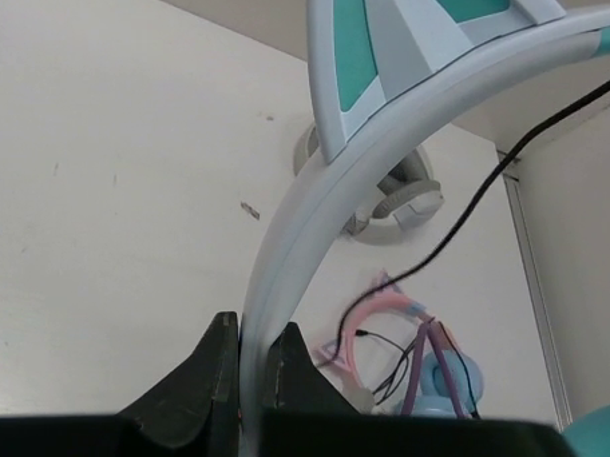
Which object lies further away from the lens, the spot at (569,140) or the spot at (343,377)? -> the spot at (569,140)
Depth estimate for the spot at (530,360), please. (Unit: m) A rough figure will do. -> 0.86 metres
I want to know how far the spot at (515,150) is from the camera. (Unit: m) A rough figure will do. -> 1.10 metres
Between the spot at (515,150) and the spot at (357,283), what's the distance? (Unit: m) A rough figure will do. -> 0.56 metres
